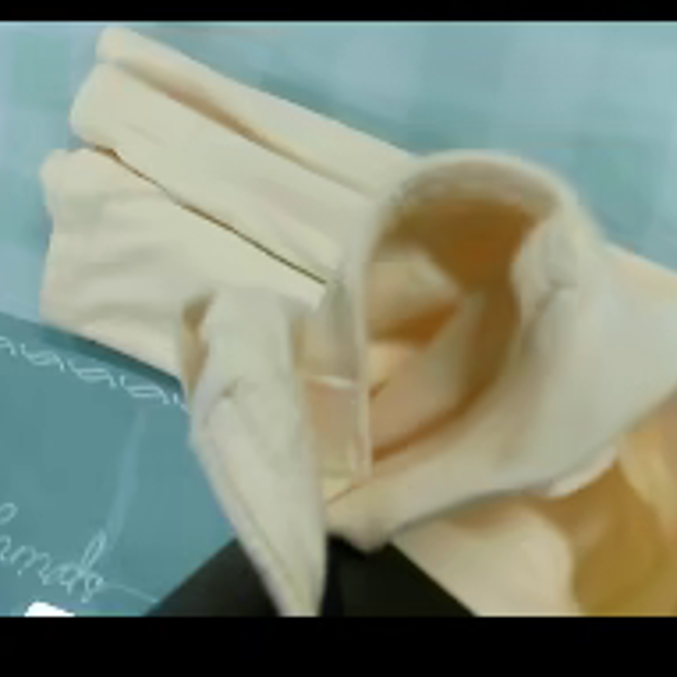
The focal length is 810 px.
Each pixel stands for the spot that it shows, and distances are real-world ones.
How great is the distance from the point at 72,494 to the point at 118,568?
50mm

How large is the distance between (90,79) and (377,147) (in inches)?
6.51

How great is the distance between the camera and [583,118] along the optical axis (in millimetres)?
377

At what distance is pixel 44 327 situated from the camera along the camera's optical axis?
0.466 m

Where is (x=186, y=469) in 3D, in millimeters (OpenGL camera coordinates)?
(-84, -72, -443)

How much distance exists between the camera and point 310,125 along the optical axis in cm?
41.3

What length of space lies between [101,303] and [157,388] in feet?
0.187

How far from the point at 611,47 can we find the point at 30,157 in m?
0.314

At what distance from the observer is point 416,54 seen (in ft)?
1.305

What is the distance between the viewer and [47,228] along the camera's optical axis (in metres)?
0.466

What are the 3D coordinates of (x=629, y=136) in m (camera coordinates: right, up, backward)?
(0.129, 0.090, -0.371)

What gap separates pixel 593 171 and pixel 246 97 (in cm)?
17.4

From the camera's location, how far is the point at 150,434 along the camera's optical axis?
44.6 cm

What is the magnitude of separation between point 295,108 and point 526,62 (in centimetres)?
11.3

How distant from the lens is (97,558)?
0.453 m

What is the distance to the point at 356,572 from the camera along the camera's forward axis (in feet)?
0.487

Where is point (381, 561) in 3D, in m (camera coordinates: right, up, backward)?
(0.008, -0.042, -0.152)

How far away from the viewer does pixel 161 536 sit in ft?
1.444
